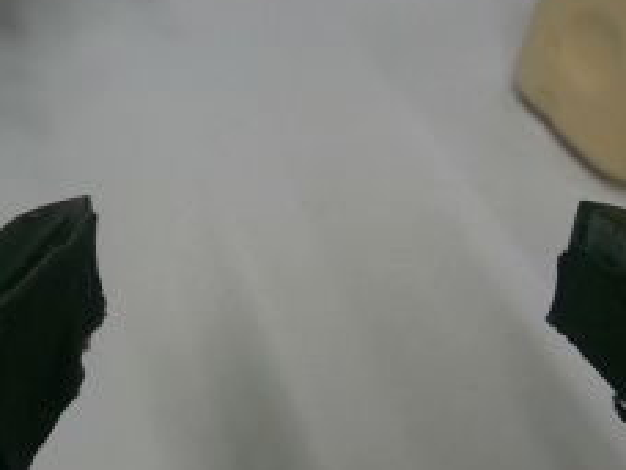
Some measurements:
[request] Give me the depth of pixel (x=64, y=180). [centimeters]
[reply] Approximately 23.0 cm
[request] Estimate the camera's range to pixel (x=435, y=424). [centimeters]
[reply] Approximately 18.3 cm
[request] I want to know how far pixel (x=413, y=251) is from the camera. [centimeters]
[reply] Approximately 22.0 cm
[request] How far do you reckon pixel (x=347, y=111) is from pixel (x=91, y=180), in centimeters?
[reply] Approximately 11.2 cm
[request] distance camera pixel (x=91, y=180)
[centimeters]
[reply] Approximately 23.1 cm
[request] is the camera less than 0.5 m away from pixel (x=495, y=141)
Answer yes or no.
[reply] Yes
